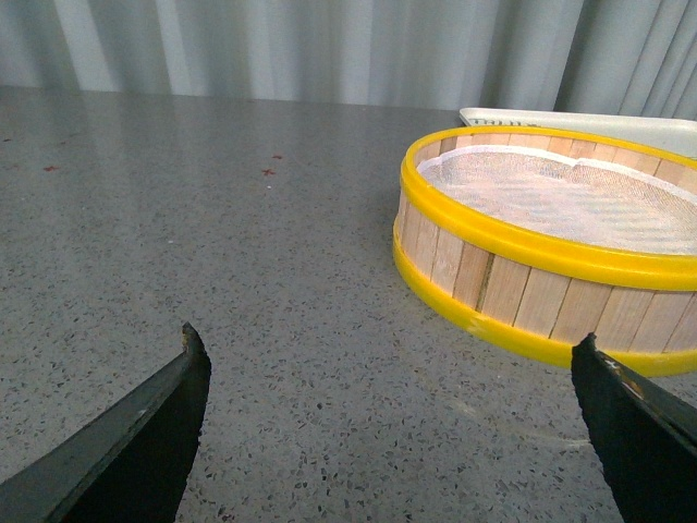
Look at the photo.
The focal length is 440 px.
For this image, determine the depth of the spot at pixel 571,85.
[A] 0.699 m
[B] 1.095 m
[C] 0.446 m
[A] 0.699 m
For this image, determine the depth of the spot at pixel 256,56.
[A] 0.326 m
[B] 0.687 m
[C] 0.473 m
[B] 0.687 m
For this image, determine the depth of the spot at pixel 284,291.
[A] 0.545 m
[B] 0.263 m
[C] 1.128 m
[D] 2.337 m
[B] 0.263 m
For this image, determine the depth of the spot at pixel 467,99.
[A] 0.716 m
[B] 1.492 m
[A] 0.716 m
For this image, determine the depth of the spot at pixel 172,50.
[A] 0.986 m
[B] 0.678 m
[B] 0.678 m
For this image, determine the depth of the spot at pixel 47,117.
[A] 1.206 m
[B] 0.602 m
[B] 0.602 m
